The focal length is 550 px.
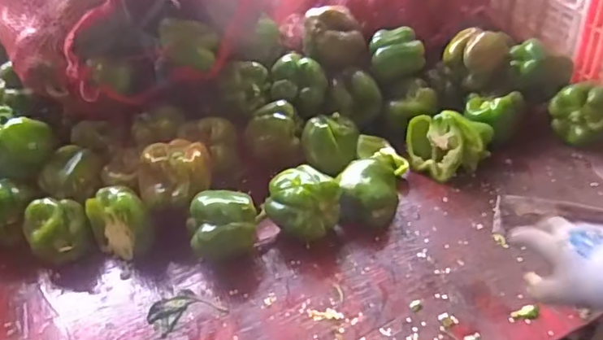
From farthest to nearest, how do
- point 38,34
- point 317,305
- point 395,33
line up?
1. point 395,33
2. point 38,34
3. point 317,305

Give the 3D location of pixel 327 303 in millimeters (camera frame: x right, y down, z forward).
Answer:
(31, 158, 653)

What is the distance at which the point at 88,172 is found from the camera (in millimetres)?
779

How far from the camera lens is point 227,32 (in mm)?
840

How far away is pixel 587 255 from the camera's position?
1.577 ft

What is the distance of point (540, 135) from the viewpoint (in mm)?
836

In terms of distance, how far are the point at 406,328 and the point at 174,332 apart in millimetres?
270

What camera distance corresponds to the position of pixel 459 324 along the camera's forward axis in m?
0.627

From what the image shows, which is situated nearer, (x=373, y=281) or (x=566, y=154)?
(x=373, y=281)

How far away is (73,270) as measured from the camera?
0.737m

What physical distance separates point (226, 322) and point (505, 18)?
2.539 ft

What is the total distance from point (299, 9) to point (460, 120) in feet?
1.229

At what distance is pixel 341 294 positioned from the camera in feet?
2.170

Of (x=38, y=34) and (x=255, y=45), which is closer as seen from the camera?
(x=38, y=34)

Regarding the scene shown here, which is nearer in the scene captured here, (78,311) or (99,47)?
(78,311)

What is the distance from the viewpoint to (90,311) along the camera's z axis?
2.226 ft

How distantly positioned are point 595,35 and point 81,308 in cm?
81.7

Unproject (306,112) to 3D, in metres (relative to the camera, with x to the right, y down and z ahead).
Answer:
(0.008, -0.088, 0.845)

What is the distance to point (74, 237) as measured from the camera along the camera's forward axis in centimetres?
71.9

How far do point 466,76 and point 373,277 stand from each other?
1.198 feet

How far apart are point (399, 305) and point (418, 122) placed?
274 mm

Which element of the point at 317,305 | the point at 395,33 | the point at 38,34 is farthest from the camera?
the point at 395,33

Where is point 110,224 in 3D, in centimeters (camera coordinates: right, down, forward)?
(-24.9, 7.1, 71.7)
